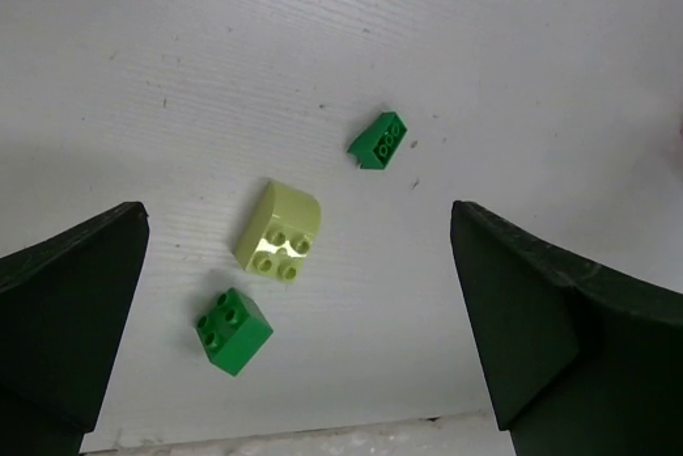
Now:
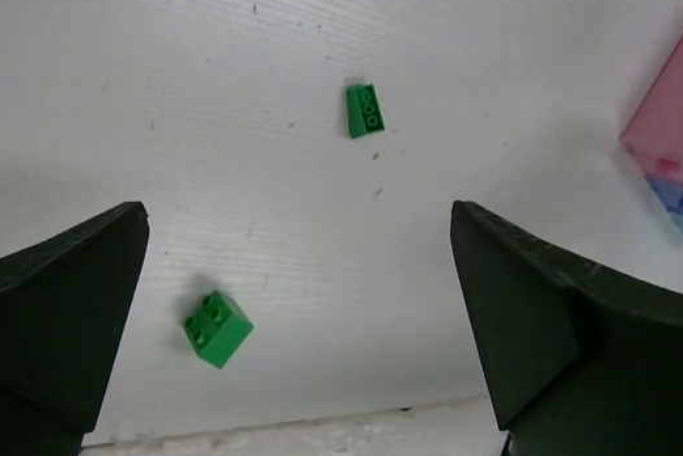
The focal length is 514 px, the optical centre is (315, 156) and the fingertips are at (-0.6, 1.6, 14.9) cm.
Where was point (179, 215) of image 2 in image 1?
[194, 204]
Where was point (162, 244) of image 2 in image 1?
[174, 236]
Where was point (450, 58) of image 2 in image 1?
[502, 37]
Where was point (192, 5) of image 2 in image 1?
out of view
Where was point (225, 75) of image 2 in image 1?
[249, 47]
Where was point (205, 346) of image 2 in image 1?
[219, 351]
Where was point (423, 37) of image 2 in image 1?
[473, 12]
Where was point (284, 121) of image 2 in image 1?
[314, 101]
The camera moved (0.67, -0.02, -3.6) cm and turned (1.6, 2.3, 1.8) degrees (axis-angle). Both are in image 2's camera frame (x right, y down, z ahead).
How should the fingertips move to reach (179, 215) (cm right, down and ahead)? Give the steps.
Match in image 1: (194, 204)
Lens distortion: small
Corrected for the turn = (194, 204) rotated by (-1.6, -2.3, -1.8) degrees = (173, 223)
Shift in y = 223 - 215 = 8 px, too small to triangulate
Depth: about 30.0 cm
Right of the camera = (x - centre x) * depth / focal length = (179 - 315) * 30.0 / 514 = -7.9 cm
Down from the camera = (y - centre y) * depth / focal length = (215 - 156) * 30.0 / 514 = 3.4 cm
From the fingertips = (right, down, depth) - fingertips = (-7.9, 3.4, 30.0) - (-0.6, 1.6, 14.9) = (-7.3, 1.8, 15.1) cm
Between the fingers? no
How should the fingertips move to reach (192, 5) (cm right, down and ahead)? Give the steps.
Match in image 1: out of view, so can't triangulate
Depth: about 27.6 cm
Right of the camera = (x - centre x) * depth / focal length = (192 - 315) * 27.6 / 514 = -6.6 cm
Down from the camera = (y - centre y) * depth / focal length = (5 - 156) * 27.6 / 514 = -8.1 cm
From the fingertips = (right, down, depth) - fingertips = (-6.6, -8.1, 27.6) - (-0.6, 1.6, 14.9) = (-6.0, -9.7, 12.7) cm
Between the fingers? no
